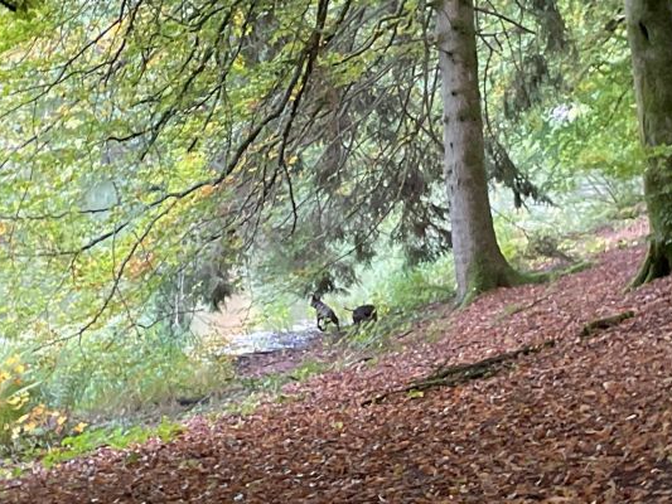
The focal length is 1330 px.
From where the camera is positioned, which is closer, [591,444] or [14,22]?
[591,444]

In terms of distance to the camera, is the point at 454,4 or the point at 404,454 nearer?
the point at 404,454

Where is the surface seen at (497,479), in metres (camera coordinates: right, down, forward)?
(0.70, 0.99, 5.72)

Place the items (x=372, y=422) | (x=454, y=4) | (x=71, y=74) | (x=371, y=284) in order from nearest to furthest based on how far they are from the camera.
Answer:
(x=372, y=422), (x=71, y=74), (x=454, y=4), (x=371, y=284)

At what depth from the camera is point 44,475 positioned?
8.30 m

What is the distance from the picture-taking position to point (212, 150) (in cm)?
1378

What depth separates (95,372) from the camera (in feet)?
44.1

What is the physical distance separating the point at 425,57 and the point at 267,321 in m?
6.72

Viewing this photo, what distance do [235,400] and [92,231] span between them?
8.99 ft

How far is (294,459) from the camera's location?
23.9 ft

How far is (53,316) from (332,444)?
643 cm

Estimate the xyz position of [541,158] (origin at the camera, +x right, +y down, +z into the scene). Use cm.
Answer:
(281, -128, 1790)

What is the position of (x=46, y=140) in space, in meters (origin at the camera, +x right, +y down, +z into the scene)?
(-2.62, -1.01, 12.23)

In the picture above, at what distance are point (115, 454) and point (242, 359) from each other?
24.2 feet

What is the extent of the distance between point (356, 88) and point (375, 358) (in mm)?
2754

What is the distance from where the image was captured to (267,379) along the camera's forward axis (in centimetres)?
1260

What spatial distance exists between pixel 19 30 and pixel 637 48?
15.9 feet

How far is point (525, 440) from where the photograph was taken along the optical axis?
6446 mm

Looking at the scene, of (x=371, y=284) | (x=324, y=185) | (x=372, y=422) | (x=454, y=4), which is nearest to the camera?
(x=372, y=422)

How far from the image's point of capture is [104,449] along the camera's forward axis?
29.8 feet

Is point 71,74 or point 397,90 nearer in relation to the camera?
point 71,74

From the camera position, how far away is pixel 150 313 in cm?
1545

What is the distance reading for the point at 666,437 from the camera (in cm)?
578
